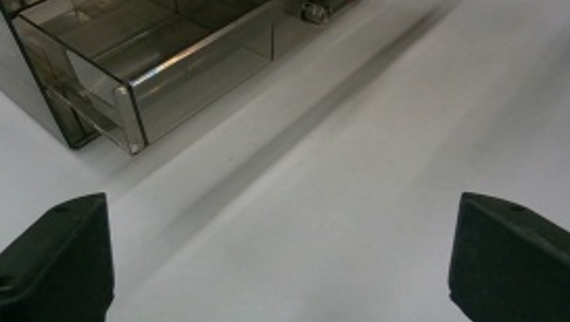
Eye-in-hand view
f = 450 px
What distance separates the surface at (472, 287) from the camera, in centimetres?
8.5 centimetres

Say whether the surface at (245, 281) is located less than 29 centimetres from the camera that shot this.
yes

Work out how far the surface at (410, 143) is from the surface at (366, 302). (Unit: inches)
3.5 inches

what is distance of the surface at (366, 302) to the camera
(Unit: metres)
0.164 metres

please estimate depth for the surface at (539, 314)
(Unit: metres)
0.072 metres

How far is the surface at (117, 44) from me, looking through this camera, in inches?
8.3 inches

